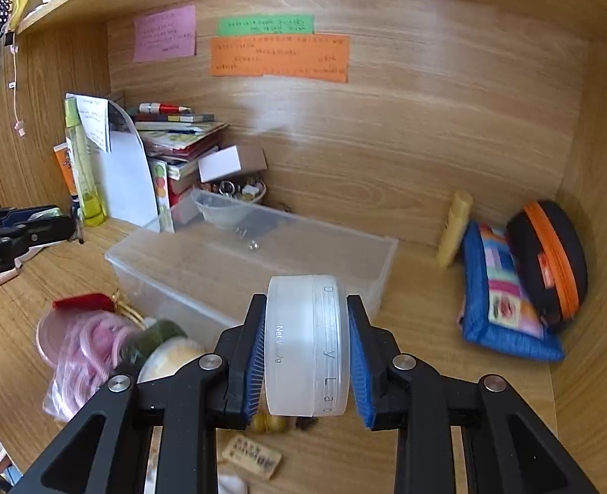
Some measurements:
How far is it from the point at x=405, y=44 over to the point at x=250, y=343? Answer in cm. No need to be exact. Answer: ~36cm.
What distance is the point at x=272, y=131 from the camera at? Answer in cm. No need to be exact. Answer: ~41cm.
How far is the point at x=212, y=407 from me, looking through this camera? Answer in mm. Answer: ~63mm.
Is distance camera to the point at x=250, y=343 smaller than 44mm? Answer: Nope.
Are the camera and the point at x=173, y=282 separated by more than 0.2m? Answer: Yep.
